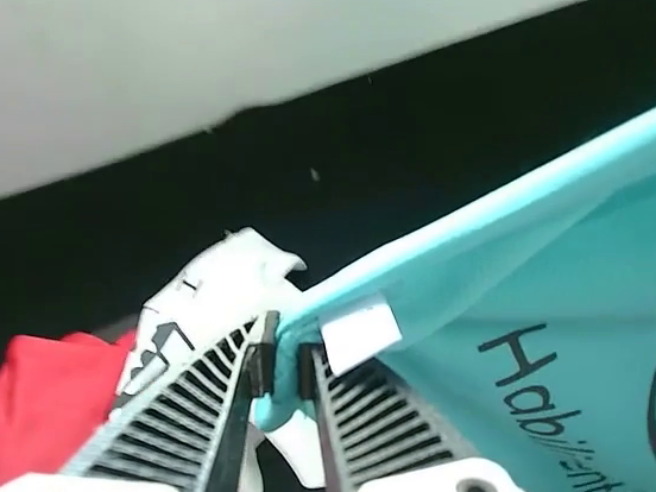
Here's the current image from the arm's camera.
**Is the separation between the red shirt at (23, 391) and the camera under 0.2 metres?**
no

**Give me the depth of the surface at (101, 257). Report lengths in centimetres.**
Estimated at 55 centimetres.

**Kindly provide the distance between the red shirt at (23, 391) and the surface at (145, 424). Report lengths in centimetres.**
I'd say 35 centimetres.

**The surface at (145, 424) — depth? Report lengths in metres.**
Close to 0.09 metres.

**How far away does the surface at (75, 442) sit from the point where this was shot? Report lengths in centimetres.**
The surface at (75, 442) sits about 35 centimetres away.

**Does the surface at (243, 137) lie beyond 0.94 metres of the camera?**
no

